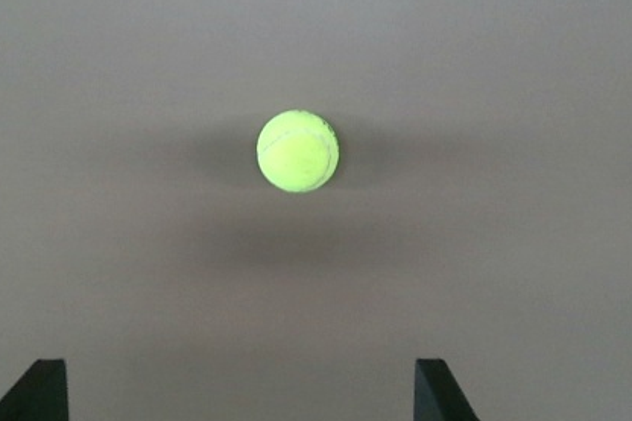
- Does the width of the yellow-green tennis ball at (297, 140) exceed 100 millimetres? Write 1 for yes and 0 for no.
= 0
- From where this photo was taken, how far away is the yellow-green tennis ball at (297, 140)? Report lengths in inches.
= 17.8
